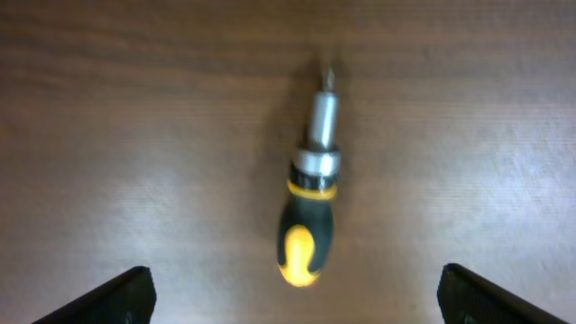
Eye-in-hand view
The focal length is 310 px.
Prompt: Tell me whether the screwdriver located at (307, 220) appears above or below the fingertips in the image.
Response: above

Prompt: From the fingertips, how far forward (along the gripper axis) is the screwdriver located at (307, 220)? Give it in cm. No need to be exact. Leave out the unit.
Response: 6

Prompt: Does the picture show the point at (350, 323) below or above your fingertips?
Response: below

